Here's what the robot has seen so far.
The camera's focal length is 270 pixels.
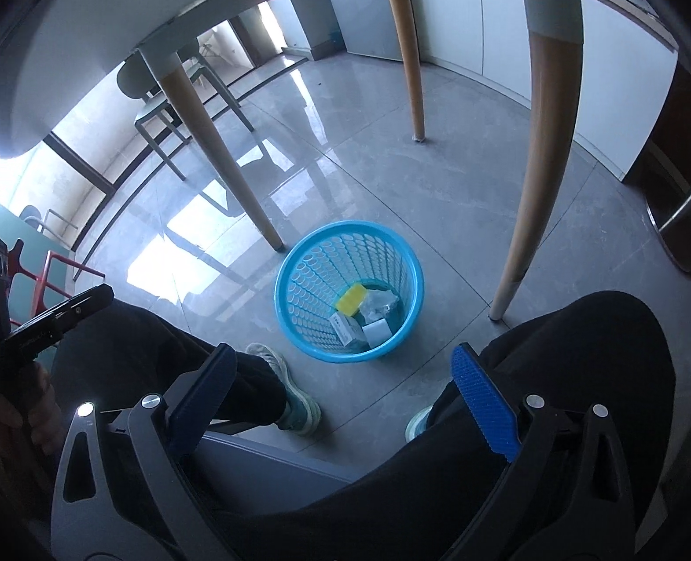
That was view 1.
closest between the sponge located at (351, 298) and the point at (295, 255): The point at (295, 255)
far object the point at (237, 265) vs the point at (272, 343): The point at (237, 265)
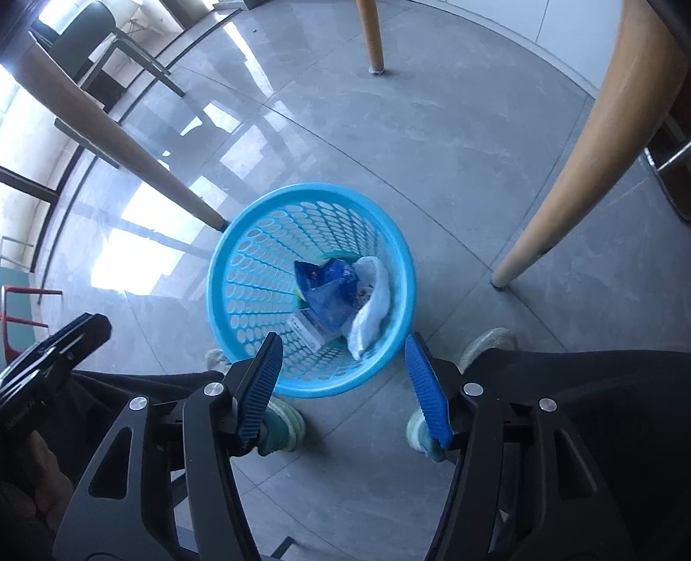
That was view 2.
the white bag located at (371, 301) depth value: 14.0 in
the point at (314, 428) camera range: 20.5 in
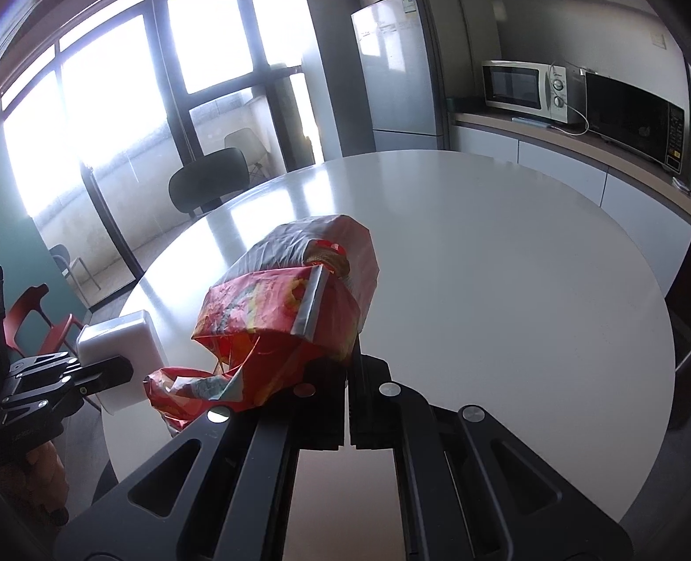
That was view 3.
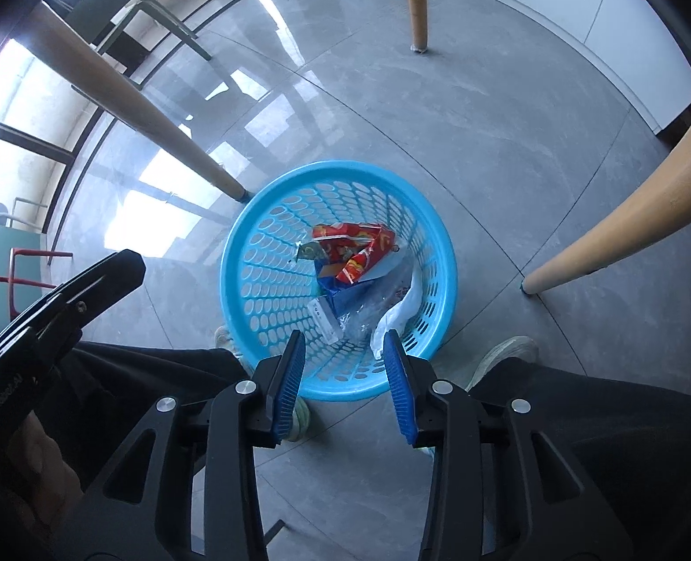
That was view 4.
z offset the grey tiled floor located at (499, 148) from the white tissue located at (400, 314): 5.4 in
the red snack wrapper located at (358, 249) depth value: 12.8 in
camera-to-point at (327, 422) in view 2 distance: 20.3 in
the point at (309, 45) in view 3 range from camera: 47.0 in
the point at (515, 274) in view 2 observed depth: 14.8 in
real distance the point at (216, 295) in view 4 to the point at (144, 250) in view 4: 14.5 in
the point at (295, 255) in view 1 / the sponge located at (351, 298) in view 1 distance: 8.9 in
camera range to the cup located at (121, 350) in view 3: 4.9 in
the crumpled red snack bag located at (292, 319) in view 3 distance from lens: 2.8 in
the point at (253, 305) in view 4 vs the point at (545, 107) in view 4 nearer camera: The point at (253, 305) in view 4
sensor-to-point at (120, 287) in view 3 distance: 68.1 in
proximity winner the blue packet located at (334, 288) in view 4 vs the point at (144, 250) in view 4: The blue packet located at (334, 288) in view 4
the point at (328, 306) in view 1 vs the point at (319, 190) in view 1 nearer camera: The point at (328, 306) in view 1
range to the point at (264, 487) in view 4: 21.2 in
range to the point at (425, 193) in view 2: 21.3 in
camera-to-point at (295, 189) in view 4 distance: 12.2 in
